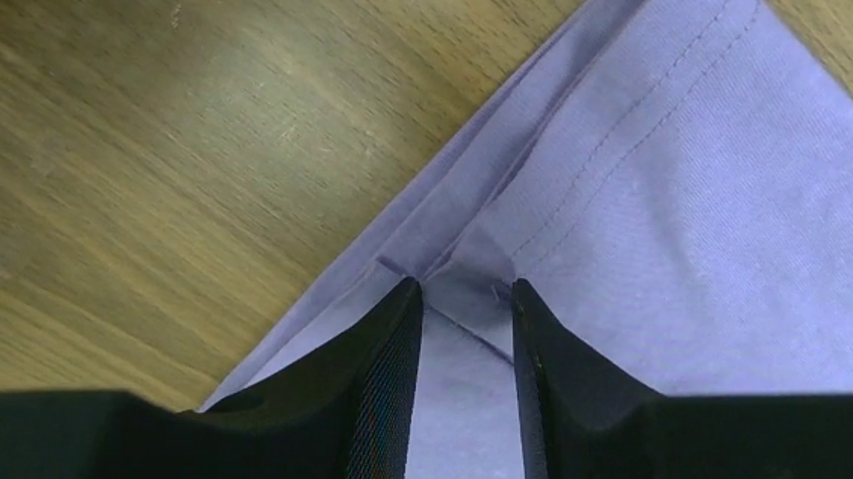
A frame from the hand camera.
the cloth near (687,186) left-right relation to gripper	Right.
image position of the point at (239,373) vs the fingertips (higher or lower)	Lower.
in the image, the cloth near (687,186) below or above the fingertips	Above.
